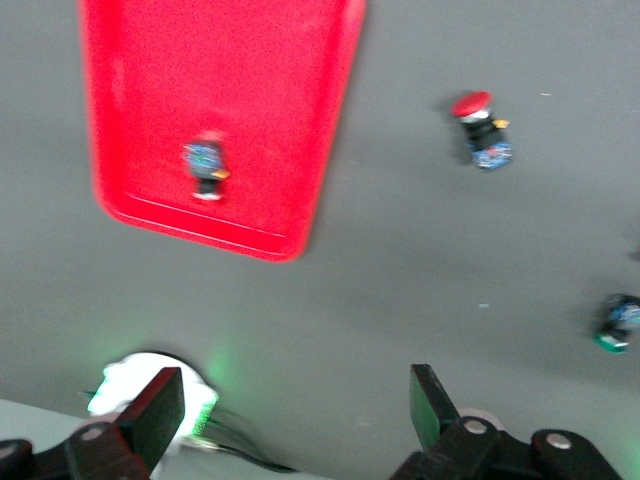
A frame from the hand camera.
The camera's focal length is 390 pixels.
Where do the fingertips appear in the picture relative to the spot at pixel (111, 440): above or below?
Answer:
Above.
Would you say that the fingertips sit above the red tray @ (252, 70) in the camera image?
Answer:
No.
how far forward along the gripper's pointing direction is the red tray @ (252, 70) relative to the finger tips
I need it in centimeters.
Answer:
27.0 centimeters.
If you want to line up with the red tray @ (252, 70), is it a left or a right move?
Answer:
Left.
